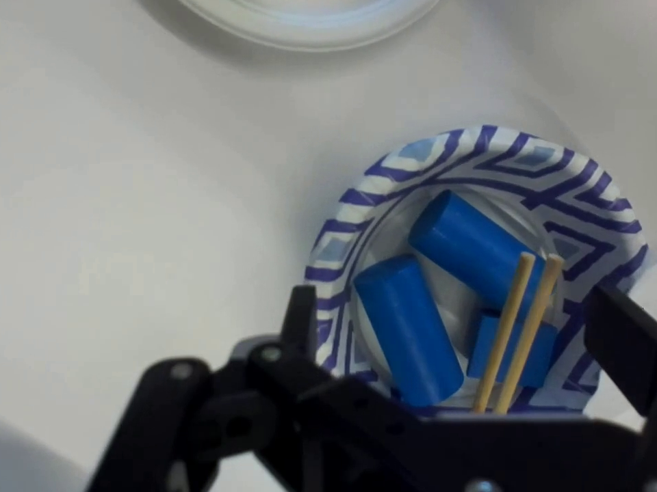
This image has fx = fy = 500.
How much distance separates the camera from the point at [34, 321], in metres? Looks like 0.222 m.
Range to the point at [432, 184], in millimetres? The point at [432, 184] sits about 224 mm away.
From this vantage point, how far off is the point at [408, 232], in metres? Depth: 0.231 m.
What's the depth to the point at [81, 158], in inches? 8.4 in.
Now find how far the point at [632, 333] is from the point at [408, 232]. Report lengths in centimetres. 11.5 cm or so.
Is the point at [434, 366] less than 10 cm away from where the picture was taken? no
